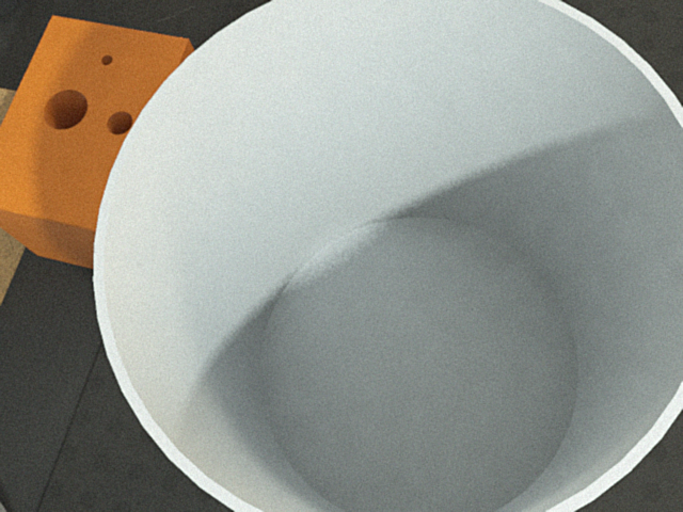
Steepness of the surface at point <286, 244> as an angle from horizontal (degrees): 87
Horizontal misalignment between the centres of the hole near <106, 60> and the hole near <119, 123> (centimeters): 2.7
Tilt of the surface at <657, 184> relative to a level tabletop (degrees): 87
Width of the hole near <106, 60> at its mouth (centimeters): 0.4
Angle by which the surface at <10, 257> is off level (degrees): 90
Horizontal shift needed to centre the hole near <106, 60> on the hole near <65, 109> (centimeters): 2.3
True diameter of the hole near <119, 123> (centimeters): 0.9
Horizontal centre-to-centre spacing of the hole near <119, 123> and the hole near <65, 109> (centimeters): 2.1
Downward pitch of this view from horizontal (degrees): 68
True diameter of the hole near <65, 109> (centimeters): 1.6
